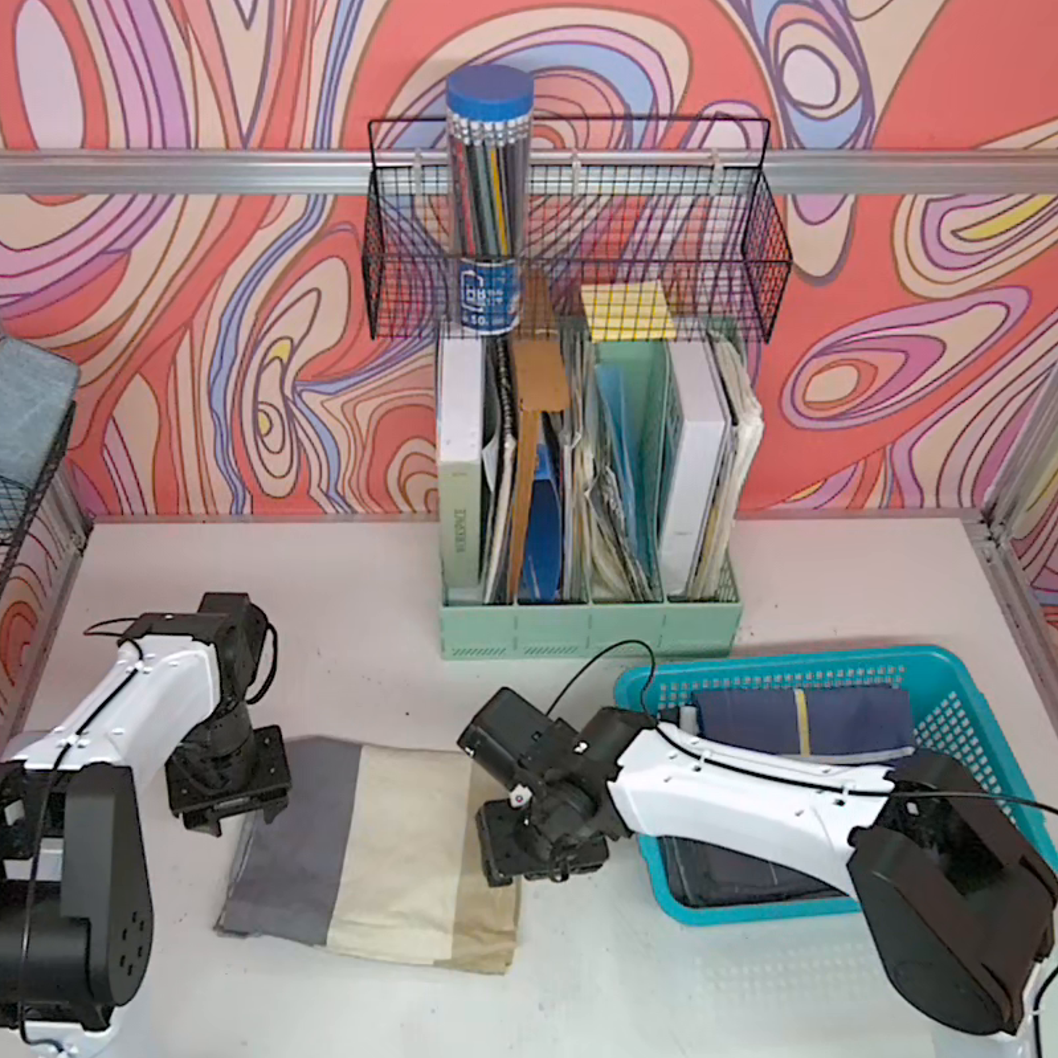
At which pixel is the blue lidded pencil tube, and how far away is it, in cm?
(490, 107), 73.3 cm
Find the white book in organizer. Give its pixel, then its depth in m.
(705, 415), 0.953 m
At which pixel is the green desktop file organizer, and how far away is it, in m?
(589, 497), 0.948 m
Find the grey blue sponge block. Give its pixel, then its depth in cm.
(23, 395), 82.2 cm
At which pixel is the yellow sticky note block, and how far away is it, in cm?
(613, 310), 93.1 cm
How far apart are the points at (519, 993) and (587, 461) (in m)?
0.50
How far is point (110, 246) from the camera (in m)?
0.98
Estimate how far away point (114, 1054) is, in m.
0.53
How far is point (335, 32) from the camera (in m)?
0.84
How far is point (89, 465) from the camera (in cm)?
119.5
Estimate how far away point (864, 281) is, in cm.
102.7
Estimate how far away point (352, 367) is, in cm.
110.0
